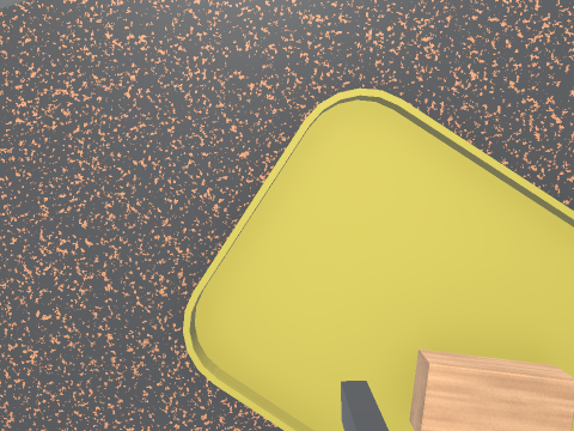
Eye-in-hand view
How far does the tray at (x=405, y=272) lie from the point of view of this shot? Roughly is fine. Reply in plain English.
The depth is 211 mm.
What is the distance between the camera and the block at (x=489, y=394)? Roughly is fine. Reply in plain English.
The depth is 195 mm.
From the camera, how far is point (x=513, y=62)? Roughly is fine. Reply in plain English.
Its depth is about 209 mm.
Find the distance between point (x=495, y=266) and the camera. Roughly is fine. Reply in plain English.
Roughly 210 mm from the viewpoint.
